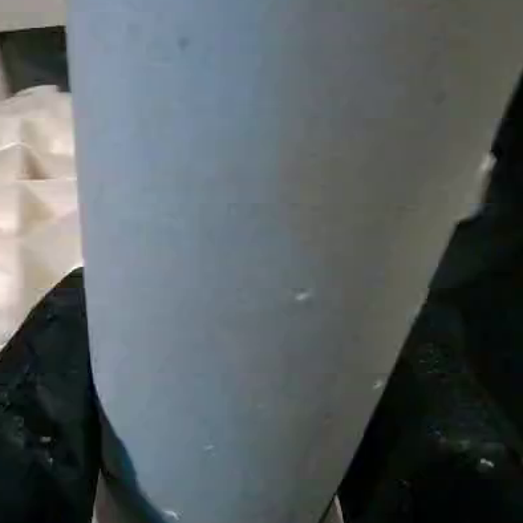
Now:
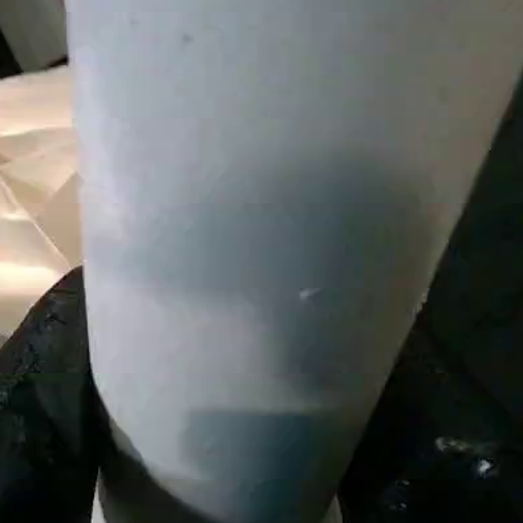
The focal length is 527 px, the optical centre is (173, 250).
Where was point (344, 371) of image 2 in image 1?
on the gripper
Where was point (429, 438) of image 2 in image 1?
on the gripper
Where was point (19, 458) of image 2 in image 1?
on the gripper
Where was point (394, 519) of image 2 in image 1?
on the gripper
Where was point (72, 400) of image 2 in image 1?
on the gripper
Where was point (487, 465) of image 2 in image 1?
on the gripper
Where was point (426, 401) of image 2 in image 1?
on the gripper
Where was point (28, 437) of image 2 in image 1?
on the gripper
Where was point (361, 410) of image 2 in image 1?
on the gripper
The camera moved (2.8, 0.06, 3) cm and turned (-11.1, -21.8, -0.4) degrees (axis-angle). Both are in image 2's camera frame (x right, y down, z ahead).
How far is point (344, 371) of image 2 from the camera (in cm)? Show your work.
Same point in image 1: it moves with the camera, so can't triangulate
Depth ~ 5.8 cm
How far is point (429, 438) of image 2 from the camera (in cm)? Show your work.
Same point in image 1: it moves with the camera, so can't triangulate
Depth ~ 6.4 cm
